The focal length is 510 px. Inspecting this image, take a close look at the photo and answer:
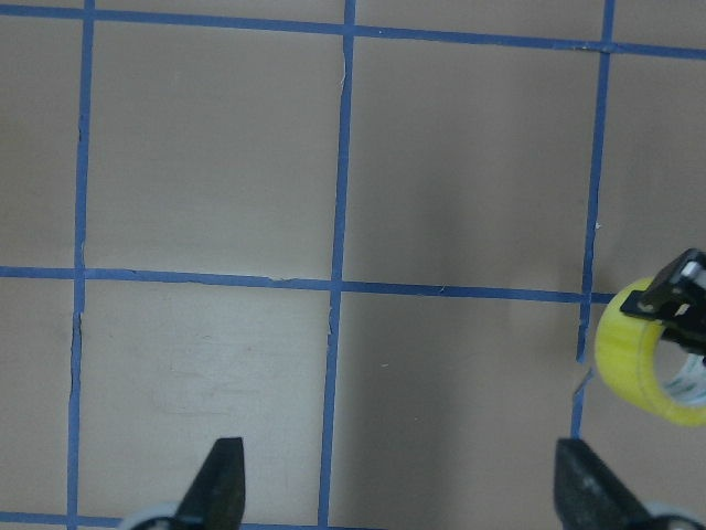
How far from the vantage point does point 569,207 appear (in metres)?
0.488

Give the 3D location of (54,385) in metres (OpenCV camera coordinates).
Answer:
(-0.285, 0.112, 0.483)

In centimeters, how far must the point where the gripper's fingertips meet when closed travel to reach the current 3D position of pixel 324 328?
33.0

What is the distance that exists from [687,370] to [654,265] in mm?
115

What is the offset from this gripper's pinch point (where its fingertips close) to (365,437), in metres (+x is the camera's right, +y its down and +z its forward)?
(-0.003, 0.107, 0.333)

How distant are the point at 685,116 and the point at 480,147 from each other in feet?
0.656

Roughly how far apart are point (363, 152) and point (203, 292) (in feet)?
0.656

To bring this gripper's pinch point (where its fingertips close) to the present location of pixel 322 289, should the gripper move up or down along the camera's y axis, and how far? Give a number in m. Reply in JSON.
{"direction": "up", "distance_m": 0.036}

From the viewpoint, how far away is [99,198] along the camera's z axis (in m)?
0.477

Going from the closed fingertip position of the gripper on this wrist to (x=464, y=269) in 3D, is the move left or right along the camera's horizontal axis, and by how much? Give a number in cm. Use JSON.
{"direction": "right", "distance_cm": 9.2}

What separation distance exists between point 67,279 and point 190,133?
0.179 meters

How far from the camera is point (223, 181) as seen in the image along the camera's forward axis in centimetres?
48.0

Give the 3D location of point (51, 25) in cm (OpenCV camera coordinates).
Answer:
(-28.1, -22.2, 46.9)

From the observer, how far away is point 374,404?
49.2 cm

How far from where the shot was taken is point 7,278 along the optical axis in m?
0.478

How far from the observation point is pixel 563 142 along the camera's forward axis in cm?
48.6

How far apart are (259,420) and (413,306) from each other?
0.599 ft

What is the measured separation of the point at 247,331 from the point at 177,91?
0.767ft

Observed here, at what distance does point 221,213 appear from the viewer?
0.481m

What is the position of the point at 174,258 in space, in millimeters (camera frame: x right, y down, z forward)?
(-170, -8, 481)

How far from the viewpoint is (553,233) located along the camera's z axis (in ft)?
1.604

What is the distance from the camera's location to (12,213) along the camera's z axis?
1.560 feet
